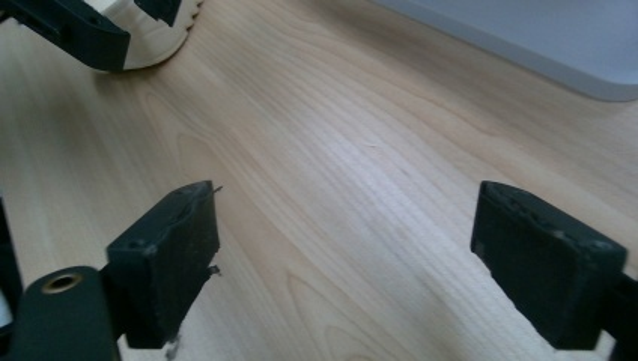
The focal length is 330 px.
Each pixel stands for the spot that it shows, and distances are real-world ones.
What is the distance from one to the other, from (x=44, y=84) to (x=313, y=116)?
0.260 meters

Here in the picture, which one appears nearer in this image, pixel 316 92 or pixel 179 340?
pixel 179 340

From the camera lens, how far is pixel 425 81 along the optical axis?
0.200 m

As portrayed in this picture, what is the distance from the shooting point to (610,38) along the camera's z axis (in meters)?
0.172

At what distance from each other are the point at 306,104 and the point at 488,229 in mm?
150

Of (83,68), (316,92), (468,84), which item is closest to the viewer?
(468,84)

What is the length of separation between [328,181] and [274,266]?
5.4cm

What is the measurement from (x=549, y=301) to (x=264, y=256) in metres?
0.129

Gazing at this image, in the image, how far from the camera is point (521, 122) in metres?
0.174

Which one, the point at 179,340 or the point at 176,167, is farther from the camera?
the point at 176,167

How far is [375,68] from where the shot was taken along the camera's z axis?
0.214 metres

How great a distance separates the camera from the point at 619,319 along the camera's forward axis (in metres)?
0.060

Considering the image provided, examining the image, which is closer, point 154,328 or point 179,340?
point 154,328

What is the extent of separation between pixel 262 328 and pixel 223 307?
0.078ft

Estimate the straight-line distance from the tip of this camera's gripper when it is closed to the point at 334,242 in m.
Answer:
0.059

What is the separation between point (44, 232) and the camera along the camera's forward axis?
21.1 cm

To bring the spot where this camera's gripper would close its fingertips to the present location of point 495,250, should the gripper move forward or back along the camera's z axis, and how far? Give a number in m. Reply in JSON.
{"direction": "back", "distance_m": 0.028}

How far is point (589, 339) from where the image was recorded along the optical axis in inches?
2.57

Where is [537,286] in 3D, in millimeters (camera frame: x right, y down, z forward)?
(48, 23, 71)

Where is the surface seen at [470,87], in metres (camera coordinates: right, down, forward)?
(0.089, -0.054, 0.191)

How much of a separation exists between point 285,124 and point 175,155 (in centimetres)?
7.7

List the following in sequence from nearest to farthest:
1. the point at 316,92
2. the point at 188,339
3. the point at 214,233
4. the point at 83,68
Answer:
the point at 214,233 → the point at 188,339 → the point at 316,92 → the point at 83,68

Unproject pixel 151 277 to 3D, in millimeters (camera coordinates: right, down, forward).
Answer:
(-33, 19, 63)

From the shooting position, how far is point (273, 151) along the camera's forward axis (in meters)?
0.201

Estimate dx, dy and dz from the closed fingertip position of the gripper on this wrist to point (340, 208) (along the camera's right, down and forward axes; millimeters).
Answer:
(3, 8, 61)

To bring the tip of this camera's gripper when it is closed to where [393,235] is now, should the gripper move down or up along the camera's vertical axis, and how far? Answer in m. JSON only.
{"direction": "down", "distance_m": 0.021}

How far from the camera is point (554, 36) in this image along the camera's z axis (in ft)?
0.596
